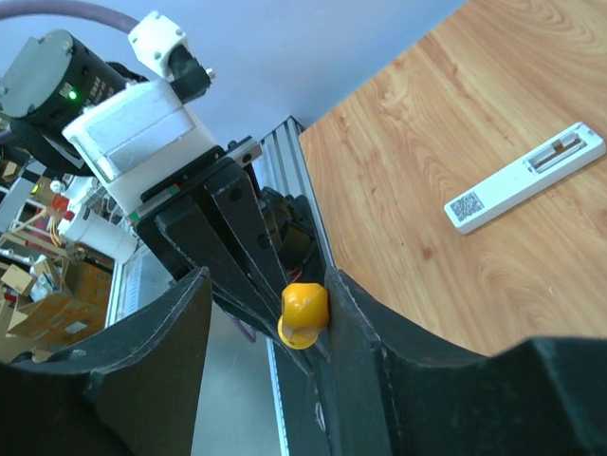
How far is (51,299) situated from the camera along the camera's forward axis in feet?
6.99

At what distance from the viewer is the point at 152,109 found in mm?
149

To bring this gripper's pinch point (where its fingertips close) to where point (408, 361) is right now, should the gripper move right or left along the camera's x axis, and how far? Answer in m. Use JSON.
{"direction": "right", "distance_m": 0.035}

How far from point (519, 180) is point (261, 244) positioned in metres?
0.32

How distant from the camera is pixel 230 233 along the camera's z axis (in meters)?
0.21

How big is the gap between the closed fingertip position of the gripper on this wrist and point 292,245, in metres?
0.40

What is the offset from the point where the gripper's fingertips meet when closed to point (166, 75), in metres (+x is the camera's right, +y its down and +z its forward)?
(-0.039, -0.082, 0.020)

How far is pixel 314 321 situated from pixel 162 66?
0.12 m

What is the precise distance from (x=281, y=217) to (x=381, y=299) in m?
0.15

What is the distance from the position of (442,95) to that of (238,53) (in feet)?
1.09

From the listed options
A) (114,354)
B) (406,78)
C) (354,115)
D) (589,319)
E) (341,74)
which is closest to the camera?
(114,354)

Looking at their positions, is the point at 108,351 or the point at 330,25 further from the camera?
the point at 330,25

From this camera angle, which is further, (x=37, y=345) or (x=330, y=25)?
(x=37, y=345)

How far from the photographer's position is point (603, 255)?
37.2 cm

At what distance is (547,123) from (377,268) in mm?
241

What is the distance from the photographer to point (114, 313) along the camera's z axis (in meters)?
0.88

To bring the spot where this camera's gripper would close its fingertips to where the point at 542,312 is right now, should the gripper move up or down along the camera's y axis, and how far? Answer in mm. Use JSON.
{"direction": "down", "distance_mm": 58}

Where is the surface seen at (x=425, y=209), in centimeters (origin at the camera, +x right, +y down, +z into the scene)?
(14.6, -2.2, 50.6)

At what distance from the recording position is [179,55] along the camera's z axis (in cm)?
16.4

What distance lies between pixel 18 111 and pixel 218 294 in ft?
0.49

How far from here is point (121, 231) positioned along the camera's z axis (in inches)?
36.16

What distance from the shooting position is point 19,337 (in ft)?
7.37

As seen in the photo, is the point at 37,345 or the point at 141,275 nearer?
the point at 141,275

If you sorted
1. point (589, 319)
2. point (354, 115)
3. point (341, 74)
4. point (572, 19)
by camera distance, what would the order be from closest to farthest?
point (589, 319) < point (572, 19) < point (354, 115) < point (341, 74)

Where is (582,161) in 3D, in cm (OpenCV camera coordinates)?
(26.4, -6.4, 40.8)

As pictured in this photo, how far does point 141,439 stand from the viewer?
0.228 ft

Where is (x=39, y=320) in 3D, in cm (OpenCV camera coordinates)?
(-152.6, 53.5, 221.2)
